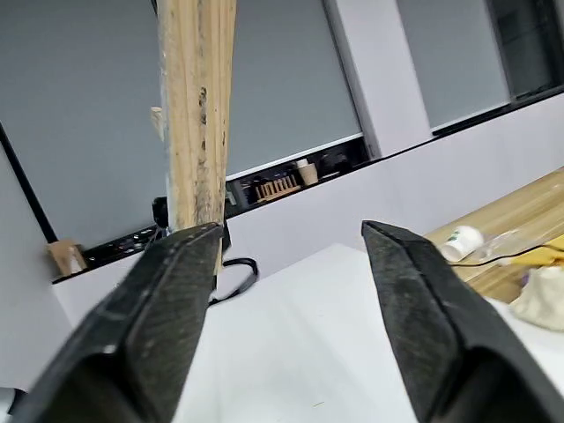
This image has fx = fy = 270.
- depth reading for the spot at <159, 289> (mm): 62
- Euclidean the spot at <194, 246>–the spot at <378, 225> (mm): 62
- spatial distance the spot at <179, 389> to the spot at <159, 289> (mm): 32
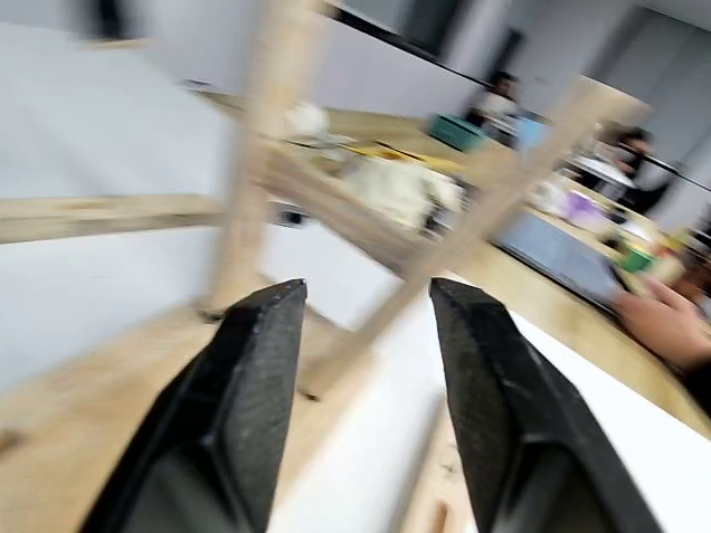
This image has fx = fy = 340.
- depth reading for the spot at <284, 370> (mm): 79
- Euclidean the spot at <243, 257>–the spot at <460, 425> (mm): 192
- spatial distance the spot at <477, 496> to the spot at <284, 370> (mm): 48
